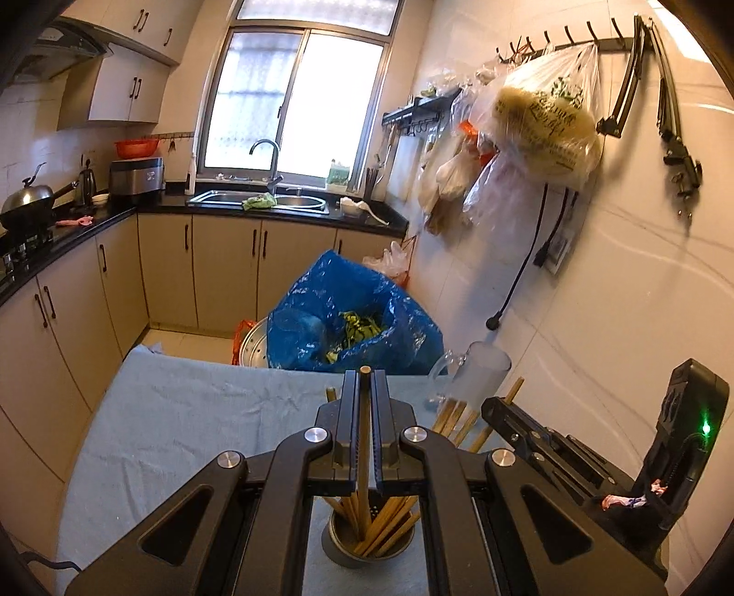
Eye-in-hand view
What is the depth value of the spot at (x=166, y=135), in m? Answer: Depth: 1.26 m.
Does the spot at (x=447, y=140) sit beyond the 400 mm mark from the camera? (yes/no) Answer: yes
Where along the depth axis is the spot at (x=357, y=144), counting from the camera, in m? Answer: Depth: 1.69 m.
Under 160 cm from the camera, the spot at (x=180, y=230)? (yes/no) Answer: yes
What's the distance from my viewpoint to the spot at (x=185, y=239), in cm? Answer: I'd estimate 119 cm.
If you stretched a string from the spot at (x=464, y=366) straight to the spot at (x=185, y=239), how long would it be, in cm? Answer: I get 138 cm.
